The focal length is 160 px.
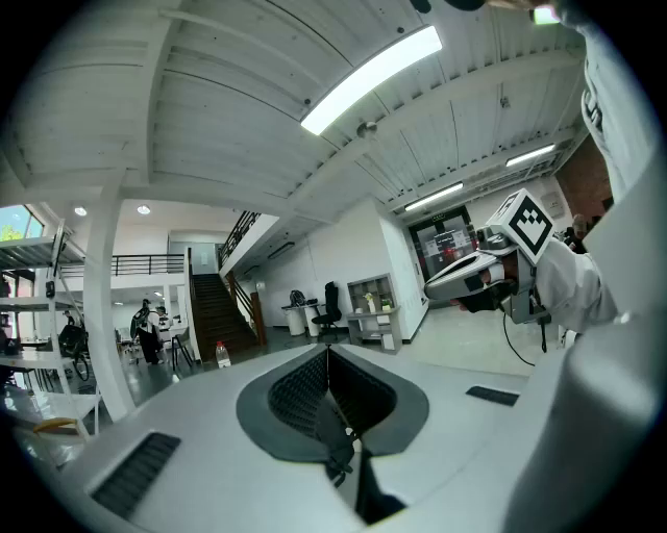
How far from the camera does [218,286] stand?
16.995ft

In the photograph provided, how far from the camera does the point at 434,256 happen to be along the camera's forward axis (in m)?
4.411

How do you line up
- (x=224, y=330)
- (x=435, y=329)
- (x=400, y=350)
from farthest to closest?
(x=224, y=330)
(x=435, y=329)
(x=400, y=350)

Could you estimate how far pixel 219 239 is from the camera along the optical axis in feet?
23.715

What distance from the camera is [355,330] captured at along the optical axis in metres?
2.917

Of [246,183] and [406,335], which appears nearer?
[246,183]

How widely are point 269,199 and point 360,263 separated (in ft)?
6.523

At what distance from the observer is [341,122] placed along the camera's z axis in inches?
51.03

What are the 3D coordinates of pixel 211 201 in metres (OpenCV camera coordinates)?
(-1.530, -0.845, 1.632)

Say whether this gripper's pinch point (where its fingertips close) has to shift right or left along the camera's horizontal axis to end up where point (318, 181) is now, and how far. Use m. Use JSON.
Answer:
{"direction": "left", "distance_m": 0.181}

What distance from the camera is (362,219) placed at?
2.995m

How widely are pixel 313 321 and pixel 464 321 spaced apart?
3097 millimetres

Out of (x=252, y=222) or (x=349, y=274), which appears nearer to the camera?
(x=349, y=274)

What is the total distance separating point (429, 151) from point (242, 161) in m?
2.628

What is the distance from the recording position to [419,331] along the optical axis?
2817 millimetres

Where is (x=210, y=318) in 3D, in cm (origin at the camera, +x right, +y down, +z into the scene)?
(-332.3, 140.1, 358.3)

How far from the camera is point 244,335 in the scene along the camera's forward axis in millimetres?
3461

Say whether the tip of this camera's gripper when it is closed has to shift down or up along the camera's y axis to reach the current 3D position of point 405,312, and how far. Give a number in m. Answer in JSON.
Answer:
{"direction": "down", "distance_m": 0.755}

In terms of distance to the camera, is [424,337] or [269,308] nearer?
[424,337]

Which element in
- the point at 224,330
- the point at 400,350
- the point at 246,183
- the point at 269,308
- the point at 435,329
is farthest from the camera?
the point at 269,308

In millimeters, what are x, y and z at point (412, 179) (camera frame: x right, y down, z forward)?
(1545, -1674, 2560)

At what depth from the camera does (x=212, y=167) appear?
1.389m

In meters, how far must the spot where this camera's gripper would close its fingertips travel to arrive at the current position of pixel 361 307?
3.049

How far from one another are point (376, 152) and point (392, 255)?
1737 millimetres

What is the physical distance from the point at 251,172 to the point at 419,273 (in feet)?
15.979

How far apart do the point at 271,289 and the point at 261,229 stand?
291.8 cm

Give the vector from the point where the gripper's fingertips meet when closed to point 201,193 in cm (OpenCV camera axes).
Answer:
(-155.7, -94.8, 135.3)
